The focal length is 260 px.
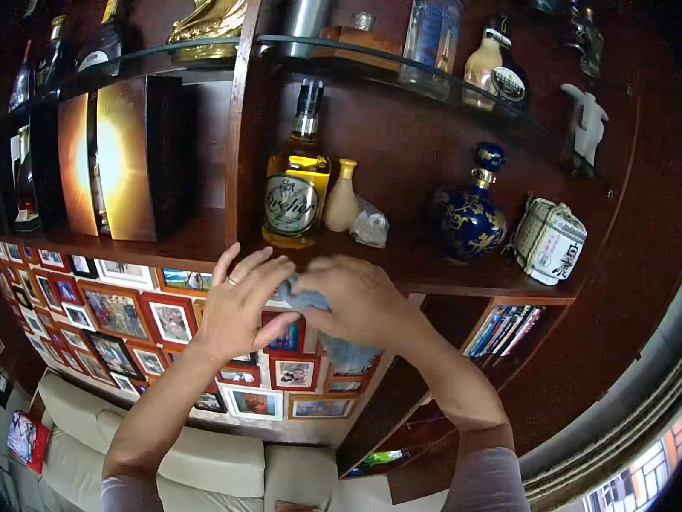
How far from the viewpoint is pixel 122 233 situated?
32.0 centimetres

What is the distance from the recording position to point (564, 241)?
416mm

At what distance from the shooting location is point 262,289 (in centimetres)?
28.3

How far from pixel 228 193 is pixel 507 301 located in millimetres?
520

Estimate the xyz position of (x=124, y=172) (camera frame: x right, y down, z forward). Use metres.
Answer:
(-0.321, -0.128, 0.275)

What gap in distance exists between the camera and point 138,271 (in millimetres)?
519

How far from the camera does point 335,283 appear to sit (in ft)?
0.842

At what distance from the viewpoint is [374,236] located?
17.69 inches

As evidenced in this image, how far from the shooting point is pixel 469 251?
44.2 cm

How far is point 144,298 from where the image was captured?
1.866ft

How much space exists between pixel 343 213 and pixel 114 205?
40.1 centimetres

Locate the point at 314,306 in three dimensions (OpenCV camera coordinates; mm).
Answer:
(-28, 54, 276)

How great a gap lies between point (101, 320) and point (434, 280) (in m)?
1.011

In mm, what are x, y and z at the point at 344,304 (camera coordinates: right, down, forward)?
(3, 46, 250)

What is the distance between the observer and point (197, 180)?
0.440m
